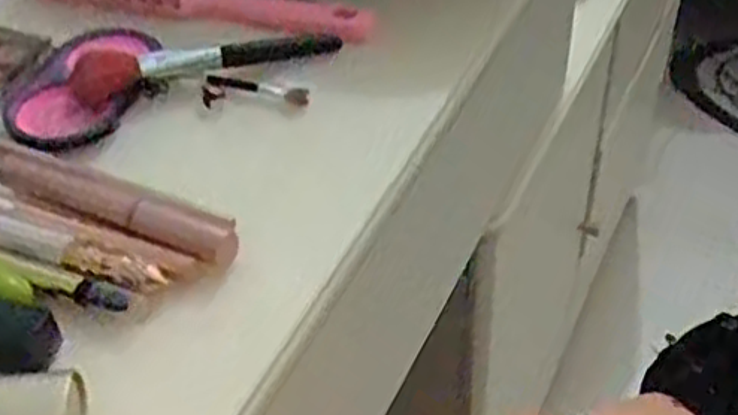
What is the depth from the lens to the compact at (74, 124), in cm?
47.4
